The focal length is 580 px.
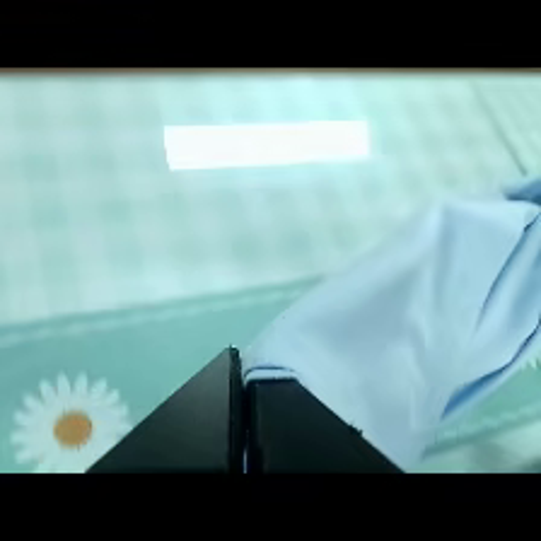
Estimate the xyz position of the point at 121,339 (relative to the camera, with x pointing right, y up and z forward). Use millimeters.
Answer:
(-145, -67, 648)

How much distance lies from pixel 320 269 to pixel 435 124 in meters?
0.401

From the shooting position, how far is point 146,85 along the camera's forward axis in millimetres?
835

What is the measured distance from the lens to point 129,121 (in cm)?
79.4

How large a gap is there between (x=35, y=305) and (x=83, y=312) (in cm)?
5.2

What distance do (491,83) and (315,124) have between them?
0.430 meters

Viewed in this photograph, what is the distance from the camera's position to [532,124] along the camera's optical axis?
3.557 ft

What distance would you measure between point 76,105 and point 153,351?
0.364 metres

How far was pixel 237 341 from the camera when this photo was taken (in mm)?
693

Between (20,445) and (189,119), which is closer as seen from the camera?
(20,445)

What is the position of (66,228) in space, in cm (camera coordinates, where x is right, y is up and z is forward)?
(-22.1, 6.2, 69.0)

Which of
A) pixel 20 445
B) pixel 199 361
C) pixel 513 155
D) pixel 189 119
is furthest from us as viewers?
pixel 513 155

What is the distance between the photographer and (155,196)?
750 millimetres

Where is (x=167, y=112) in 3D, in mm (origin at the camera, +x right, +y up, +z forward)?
(-119, 238, 824)

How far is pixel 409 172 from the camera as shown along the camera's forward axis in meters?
0.919

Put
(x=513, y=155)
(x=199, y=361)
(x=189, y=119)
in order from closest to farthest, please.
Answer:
(x=199, y=361)
(x=189, y=119)
(x=513, y=155)

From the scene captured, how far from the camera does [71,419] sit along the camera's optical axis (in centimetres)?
59.4

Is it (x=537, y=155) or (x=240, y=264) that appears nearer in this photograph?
(x=240, y=264)

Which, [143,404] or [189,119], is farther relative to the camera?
[189,119]

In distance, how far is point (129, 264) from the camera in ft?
2.273

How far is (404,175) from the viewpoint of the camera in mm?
913

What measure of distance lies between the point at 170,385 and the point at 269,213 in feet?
0.921

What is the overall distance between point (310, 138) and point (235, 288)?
0.298 metres
